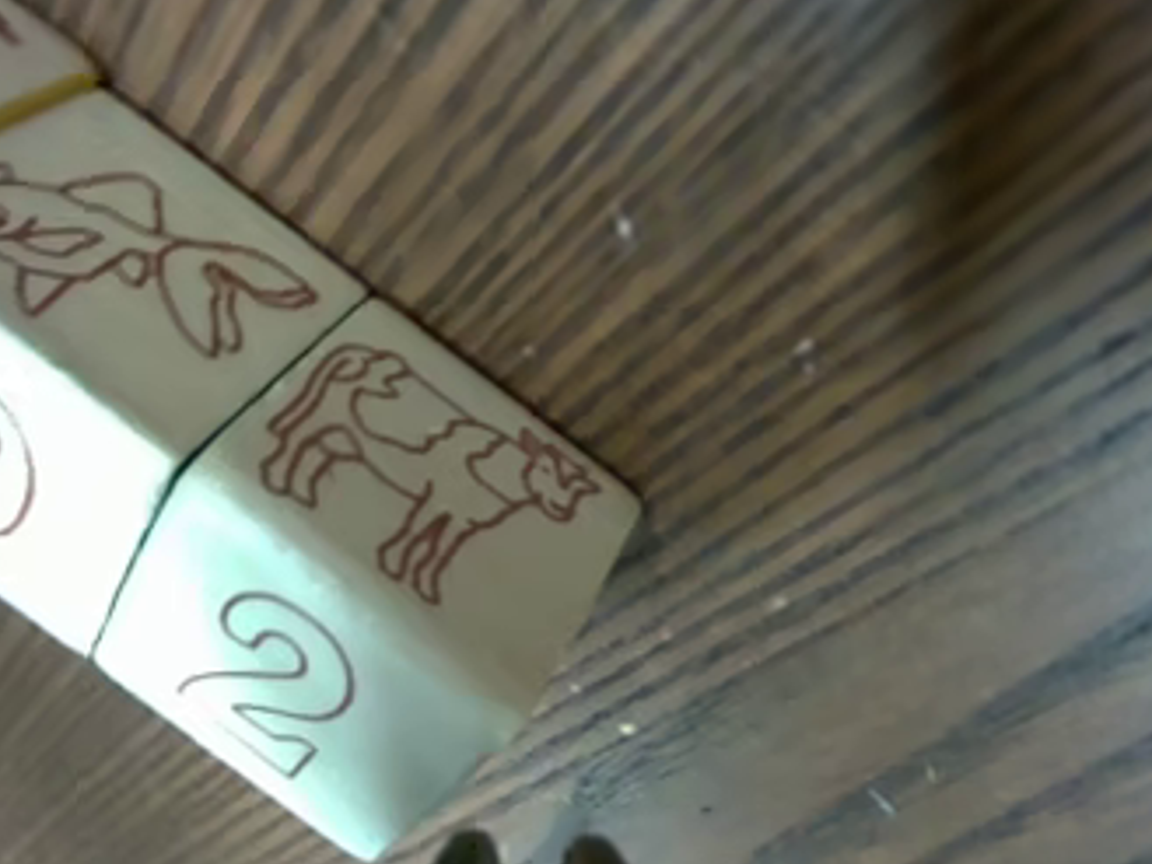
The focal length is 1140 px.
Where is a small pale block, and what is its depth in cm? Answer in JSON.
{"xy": [386, 536], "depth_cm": 8.7}
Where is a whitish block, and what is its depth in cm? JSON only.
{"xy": [68, 299], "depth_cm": 8.6}
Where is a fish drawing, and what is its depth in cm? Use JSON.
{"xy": [78, 229], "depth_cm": 9.0}
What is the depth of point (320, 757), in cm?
9.3
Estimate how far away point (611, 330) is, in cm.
9.4
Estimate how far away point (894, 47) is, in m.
0.074
